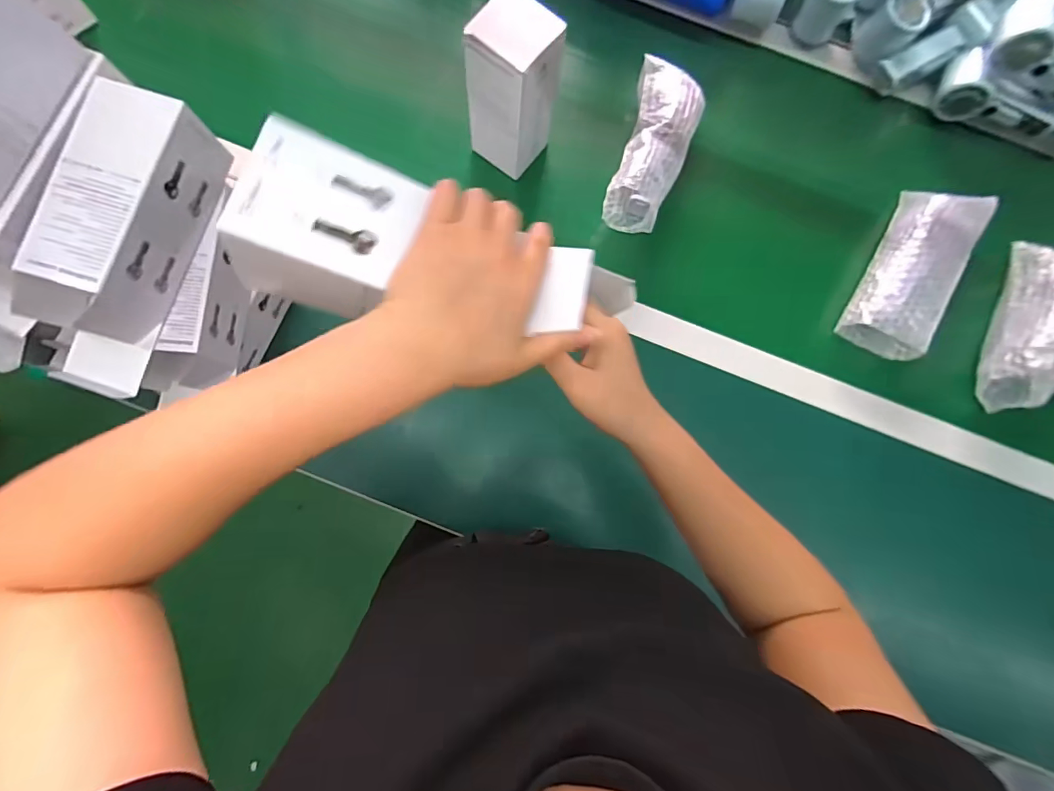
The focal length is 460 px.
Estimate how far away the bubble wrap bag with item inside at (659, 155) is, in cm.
55.8
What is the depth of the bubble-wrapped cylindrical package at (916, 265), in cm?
55.9
